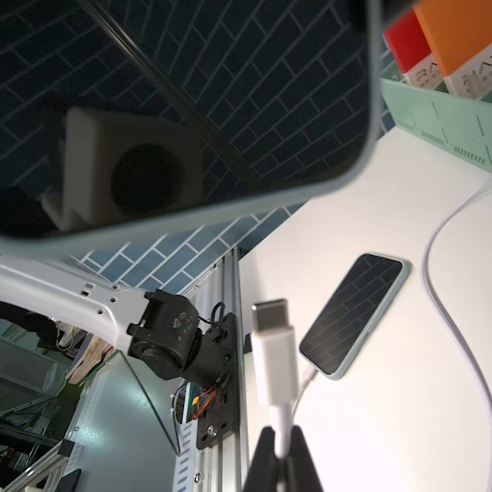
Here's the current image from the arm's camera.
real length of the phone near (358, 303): 148 millimeters
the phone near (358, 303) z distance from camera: 339 millimeters
